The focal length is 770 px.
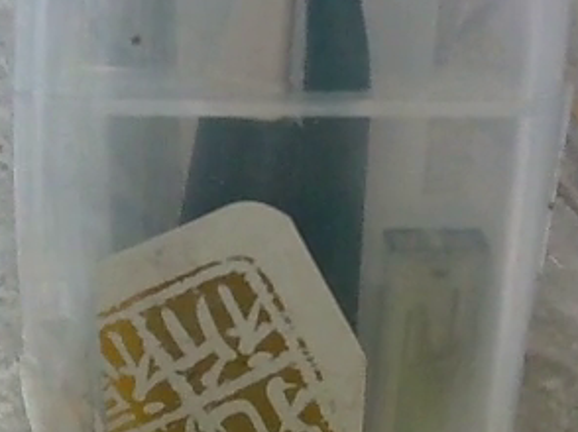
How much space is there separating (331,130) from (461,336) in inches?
0.89

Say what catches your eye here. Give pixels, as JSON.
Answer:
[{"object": "clear plastic case", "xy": [288, 246]}]

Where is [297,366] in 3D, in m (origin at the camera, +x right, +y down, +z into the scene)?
(0.001, 0.013, 0.066)

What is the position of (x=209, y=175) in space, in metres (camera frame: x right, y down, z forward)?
(-0.007, -0.003, 0.064)

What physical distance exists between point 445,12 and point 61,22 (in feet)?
0.107

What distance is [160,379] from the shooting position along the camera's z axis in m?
0.066

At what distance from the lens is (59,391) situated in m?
0.069

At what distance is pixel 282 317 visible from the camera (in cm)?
6.5

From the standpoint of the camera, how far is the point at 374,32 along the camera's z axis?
6.5 cm

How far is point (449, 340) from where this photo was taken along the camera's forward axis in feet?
0.228

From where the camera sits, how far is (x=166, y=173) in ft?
0.210

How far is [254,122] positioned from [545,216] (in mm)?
32

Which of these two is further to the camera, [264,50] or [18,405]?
[18,405]

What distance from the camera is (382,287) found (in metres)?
0.067

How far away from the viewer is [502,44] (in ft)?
0.223

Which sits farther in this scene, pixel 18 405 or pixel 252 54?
pixel 18 405

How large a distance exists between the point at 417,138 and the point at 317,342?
1.9 centimetres
